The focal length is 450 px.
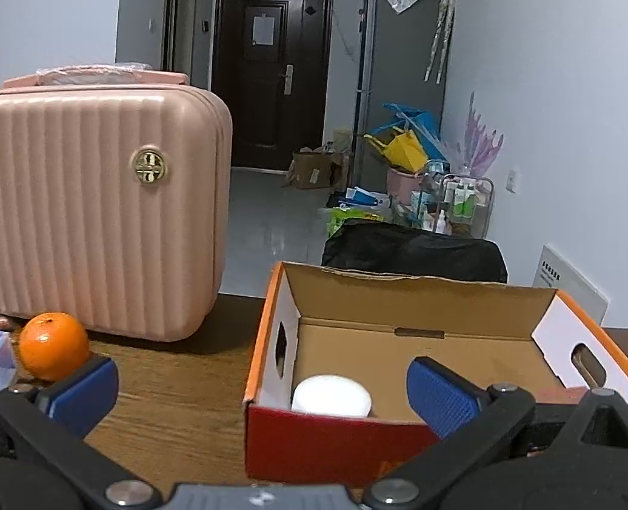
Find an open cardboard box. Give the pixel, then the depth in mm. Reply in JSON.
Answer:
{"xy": [424, 329], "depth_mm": 494}

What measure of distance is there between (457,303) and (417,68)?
8.561 ft

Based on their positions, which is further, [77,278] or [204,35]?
[204,35]

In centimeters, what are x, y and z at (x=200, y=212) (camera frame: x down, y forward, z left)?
(-3.6, 36.9, 9.4)

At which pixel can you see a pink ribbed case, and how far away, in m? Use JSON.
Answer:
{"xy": [79, 202], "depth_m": 0.348}

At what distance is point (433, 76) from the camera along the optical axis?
2.727 meters

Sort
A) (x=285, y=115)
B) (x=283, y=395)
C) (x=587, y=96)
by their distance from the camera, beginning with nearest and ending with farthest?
(x=283, y=395) → (x=587, y=96) → (x=285, y=115)

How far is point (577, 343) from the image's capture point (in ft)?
1.356

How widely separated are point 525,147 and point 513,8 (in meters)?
0.654

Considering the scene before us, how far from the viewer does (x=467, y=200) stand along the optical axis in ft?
6.041

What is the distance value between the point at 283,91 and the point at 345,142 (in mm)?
829

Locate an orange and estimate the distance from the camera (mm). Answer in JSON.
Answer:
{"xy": [53, 346], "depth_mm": 322}

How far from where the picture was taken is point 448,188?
1.894 m

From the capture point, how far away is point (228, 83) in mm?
4399

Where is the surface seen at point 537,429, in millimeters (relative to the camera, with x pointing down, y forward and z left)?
(39, 88, -51)

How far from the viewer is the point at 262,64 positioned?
4.334 metres

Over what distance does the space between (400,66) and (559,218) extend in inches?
69.15

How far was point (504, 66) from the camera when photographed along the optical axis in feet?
5.912

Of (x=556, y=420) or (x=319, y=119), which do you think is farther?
(x=319, y=119)

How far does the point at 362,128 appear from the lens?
9.347 ft
